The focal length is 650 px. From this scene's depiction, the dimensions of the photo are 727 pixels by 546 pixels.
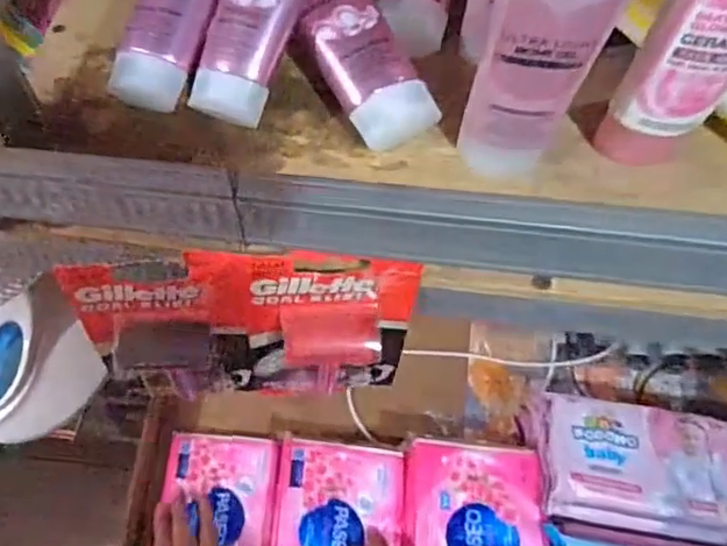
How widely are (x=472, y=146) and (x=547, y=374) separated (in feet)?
1.482

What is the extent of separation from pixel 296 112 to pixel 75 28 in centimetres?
16.4

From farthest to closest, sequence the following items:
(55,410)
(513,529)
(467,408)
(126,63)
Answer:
(55,410), (467,408), (513,529), (126,63)

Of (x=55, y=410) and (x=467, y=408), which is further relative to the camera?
(x=55, y=410)

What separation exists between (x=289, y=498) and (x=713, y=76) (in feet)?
1.532

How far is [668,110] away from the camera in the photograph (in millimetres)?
329

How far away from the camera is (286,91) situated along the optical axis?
0.374m

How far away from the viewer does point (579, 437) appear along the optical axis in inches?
24.35

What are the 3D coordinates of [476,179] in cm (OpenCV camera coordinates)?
(5.7, -5.0, 35.7)

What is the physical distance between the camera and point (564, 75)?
30.3 centimetres

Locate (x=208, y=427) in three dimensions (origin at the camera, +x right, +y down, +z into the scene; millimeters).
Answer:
(-171, 167, 705)

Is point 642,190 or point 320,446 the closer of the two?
point 642,190

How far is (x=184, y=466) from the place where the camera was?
0.652m

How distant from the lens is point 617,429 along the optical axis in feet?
2.038

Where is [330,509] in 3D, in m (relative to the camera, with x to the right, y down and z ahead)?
(-0.033, 0.211, 0.604)

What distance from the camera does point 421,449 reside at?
0.629 metres

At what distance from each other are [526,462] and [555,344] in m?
0.175

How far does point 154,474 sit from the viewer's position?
0.661 meters

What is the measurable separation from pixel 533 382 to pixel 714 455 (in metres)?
0.178

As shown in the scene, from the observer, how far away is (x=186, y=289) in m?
0.308

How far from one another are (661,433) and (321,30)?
47.3 centimetres

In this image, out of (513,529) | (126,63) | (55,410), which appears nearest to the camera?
(126,63)

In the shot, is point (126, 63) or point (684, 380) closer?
point (126, 63)
